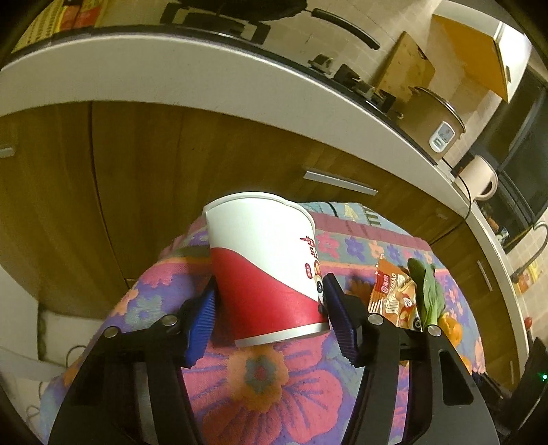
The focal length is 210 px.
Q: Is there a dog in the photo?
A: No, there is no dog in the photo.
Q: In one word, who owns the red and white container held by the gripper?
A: Unknown
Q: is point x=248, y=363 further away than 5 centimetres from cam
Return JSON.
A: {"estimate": true}
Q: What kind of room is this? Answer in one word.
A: Kitchen
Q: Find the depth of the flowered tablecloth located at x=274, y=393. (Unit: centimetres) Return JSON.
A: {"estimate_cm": 10.0}
